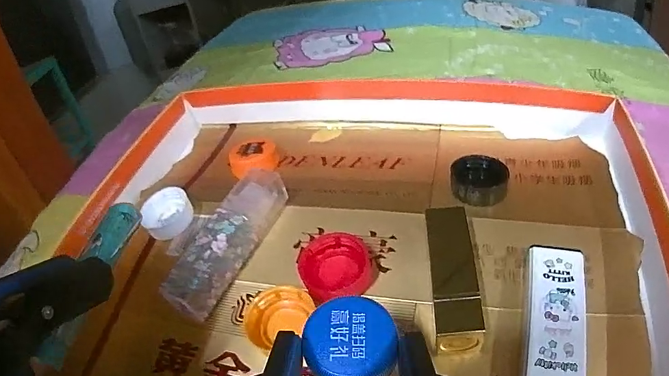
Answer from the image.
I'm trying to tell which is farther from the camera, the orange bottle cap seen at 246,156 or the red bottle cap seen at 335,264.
orange bottle cap
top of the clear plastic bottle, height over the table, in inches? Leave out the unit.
1.0
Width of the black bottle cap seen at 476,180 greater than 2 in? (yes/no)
no
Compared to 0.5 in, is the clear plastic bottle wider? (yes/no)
yes
